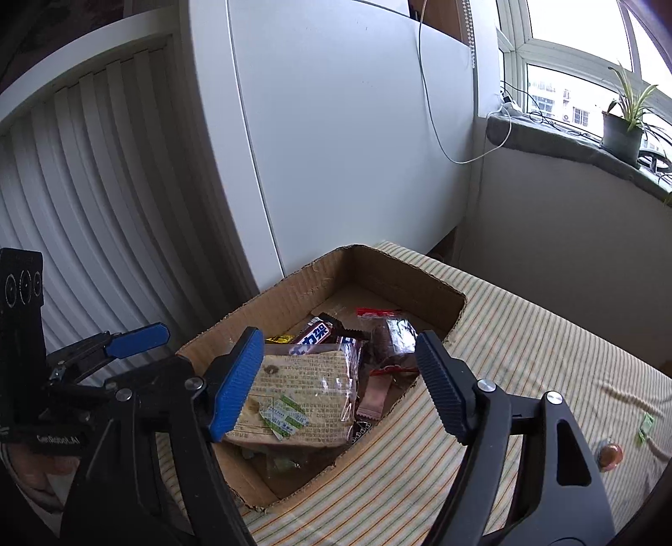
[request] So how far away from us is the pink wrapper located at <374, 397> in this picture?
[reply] Around 21.5 cm.
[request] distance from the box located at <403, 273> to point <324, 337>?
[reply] Around 11.2 cm.
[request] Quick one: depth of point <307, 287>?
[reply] Around 30.4 cm.
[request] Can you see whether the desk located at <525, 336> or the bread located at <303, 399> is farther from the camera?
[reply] The desk.
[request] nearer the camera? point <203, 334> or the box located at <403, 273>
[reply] Point <203, 334>.
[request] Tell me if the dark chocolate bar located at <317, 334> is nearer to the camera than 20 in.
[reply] Yes.
